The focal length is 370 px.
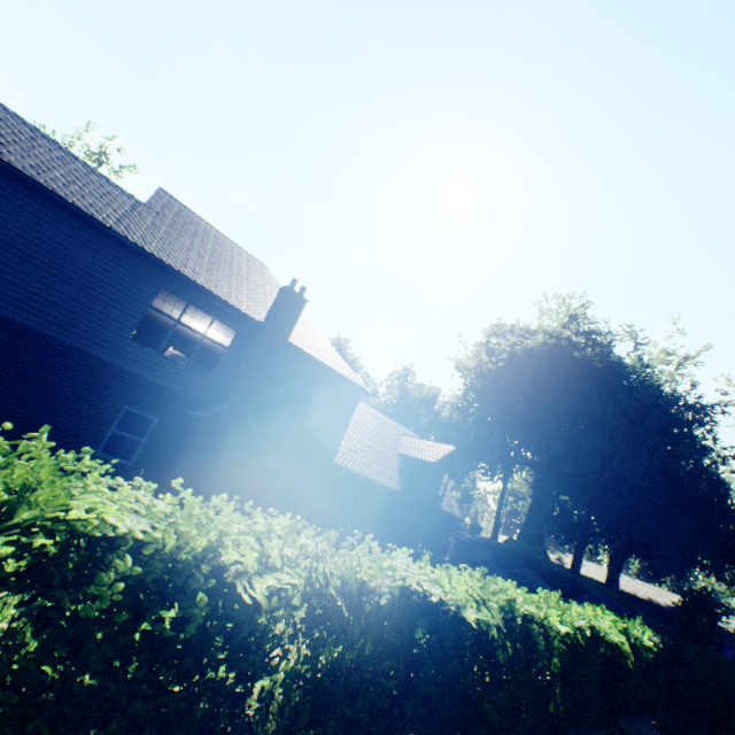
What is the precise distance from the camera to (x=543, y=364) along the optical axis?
3803 centimetres

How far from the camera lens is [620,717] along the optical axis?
10461 mm

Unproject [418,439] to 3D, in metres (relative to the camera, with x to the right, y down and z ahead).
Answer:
(3.20, 4.49, 22.98)

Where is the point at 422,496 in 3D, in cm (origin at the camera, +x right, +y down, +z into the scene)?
(292, 693, 1970)

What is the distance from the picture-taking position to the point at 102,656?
2887mm

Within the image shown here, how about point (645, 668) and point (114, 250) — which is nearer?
point (114, 250)

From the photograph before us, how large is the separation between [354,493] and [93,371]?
11.1 meters

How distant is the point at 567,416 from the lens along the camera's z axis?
39.2m

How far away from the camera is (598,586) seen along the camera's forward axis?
29375 millimetres

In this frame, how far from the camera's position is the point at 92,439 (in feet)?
34.9

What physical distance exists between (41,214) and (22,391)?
4752mm

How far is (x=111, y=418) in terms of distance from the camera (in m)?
10.9

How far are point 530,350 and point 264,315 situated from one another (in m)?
33.3

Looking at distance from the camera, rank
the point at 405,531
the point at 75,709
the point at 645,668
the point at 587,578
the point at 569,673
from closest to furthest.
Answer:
the point at 75,709, the point at 569,673, the point at 645,668, the point at 405,531, the point at 587,578

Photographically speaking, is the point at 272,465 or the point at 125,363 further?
the point at 272,465

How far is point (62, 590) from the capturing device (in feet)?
8.13

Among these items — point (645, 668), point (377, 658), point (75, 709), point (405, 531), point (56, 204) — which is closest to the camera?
point (75, 709)

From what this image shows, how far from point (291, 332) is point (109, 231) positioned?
244 inches

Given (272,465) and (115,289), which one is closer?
(115,289)

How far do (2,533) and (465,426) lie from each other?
49801mm

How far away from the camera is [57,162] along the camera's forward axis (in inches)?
438

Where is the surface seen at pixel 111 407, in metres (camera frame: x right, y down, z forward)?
(-7.58, 1.18, 10.91)

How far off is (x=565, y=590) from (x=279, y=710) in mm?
30171
